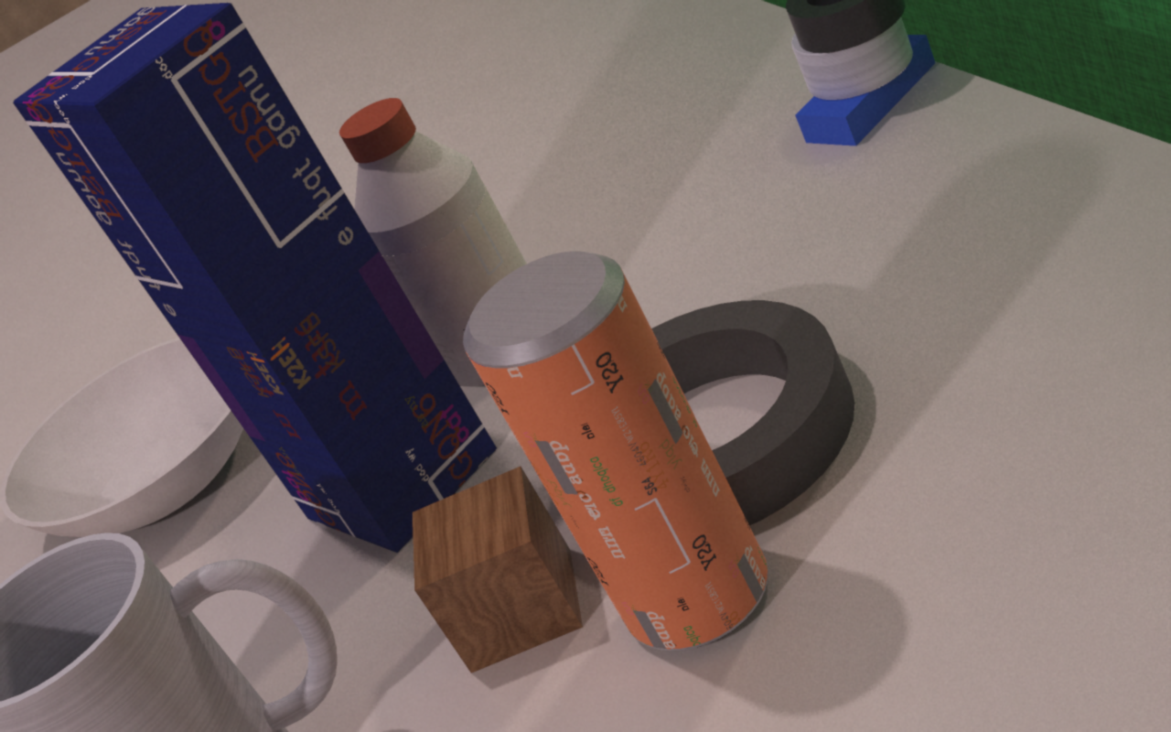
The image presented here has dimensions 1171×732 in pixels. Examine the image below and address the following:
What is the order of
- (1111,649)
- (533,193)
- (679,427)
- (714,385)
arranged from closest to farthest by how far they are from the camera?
(1111,649) < (679,427) < (714,385) < (533,193)

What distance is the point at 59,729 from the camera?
1.545 ft

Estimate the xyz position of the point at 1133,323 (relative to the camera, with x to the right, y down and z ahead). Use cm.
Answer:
(19.5, -1.5, 54.9)

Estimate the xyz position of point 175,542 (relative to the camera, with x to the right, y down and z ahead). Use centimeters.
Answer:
(-18.8, 8.1, 70.6)

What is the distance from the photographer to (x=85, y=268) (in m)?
1.026

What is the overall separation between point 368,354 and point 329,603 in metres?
0.103

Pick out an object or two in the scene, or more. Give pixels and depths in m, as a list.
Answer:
- bottle (429, 223): 0.654 m
- mug (142, 646): 0.481 m

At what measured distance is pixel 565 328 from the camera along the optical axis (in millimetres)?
443

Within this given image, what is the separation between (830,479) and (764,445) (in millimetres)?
29

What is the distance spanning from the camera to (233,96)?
1.796 ft

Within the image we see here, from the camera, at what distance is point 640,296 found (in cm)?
70.4

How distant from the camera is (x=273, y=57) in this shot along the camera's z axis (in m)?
1.216

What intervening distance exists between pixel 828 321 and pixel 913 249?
0.051m

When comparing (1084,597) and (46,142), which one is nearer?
(1084,597)

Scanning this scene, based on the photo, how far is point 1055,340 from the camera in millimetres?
560

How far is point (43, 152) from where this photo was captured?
4.184 feet

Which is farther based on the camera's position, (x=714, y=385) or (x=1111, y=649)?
(x=714, y=385)

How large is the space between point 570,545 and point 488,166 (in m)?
0.354
